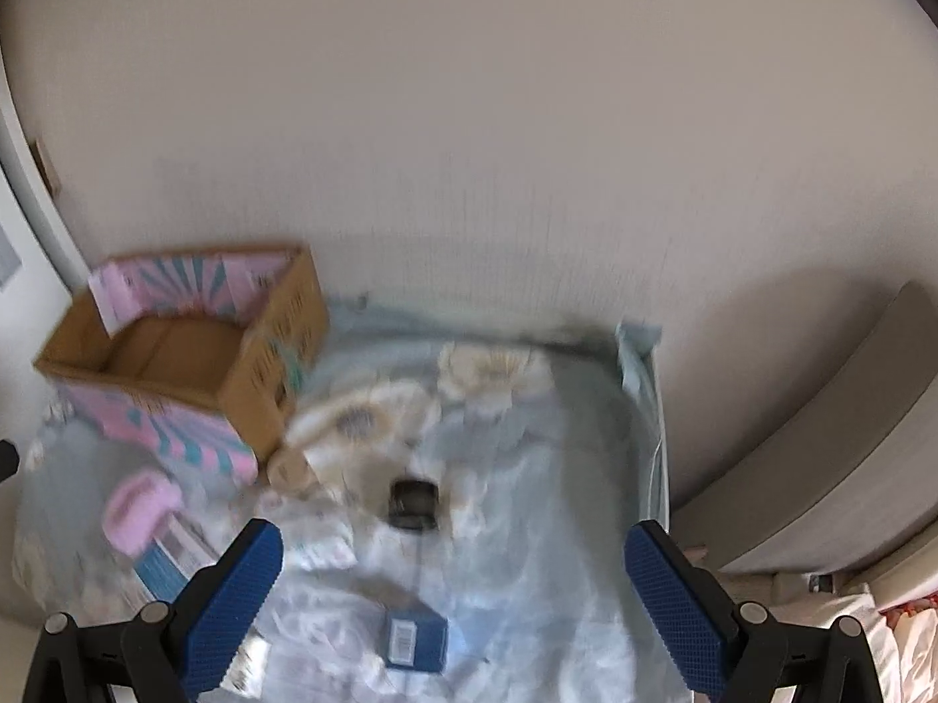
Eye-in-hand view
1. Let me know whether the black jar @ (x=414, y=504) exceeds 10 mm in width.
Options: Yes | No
Yes
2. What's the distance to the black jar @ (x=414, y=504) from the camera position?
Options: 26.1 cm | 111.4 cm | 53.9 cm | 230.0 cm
26.1 cm
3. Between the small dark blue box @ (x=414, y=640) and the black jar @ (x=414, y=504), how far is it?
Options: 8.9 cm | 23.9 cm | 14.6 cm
8.9 cm
